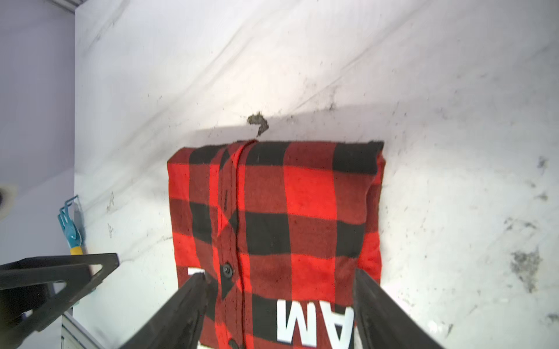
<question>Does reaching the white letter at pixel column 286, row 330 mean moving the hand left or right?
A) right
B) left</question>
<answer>A) right</answer>
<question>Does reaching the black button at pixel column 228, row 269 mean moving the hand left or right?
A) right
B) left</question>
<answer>B) left</answer>
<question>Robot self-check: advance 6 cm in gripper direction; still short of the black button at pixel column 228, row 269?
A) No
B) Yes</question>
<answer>B) Yes</answer>
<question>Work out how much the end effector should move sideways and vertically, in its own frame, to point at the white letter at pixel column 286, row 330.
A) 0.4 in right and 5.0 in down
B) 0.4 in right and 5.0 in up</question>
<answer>A) 0.4 in right and 5.0 in down</answer>
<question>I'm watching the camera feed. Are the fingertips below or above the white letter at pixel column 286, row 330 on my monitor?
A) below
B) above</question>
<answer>B) above</answer>
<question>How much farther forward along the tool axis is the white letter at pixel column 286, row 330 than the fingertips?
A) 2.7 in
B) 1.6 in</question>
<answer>B) 1.6 in</answer>
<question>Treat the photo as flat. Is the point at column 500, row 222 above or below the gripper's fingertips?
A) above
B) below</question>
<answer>A) above</answer>
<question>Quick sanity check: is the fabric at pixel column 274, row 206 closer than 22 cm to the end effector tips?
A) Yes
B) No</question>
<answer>A) Yes</answer>
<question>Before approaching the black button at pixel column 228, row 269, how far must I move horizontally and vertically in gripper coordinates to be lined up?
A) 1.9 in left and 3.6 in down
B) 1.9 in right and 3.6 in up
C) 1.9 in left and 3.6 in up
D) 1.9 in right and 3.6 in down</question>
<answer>A) 1.9 in left and 3.6 in down</answer>
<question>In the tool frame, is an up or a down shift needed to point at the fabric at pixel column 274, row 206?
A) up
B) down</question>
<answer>B) down</answer>
